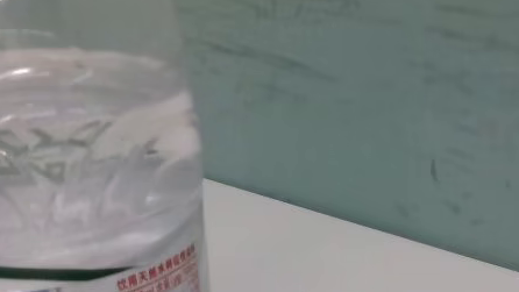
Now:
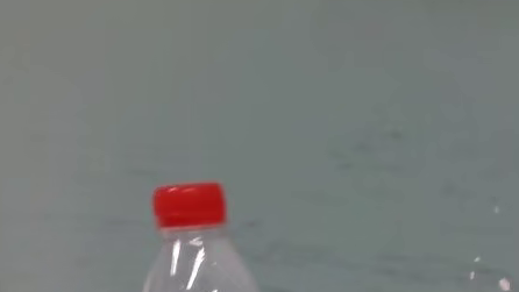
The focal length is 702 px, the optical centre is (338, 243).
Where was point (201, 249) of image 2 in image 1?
out of view
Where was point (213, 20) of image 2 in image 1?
out of view
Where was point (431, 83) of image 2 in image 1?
out of view
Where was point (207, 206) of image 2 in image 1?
out of view
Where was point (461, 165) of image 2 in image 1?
out of view
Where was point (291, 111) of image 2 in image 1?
out of view
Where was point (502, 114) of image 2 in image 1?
out of view
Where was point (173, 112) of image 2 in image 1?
out of view
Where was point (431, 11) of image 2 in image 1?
out of view
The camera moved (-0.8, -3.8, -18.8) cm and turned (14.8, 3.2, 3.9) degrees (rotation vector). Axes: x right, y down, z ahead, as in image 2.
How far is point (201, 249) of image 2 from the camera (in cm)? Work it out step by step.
Match in image 1: out of view, so can't triangulate
Depth by eye ≈ 31.0 cm
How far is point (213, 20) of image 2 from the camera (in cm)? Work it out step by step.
Match in image 1: out of view, so can't triangulate
Depth by eye ≈ 65.3 cm
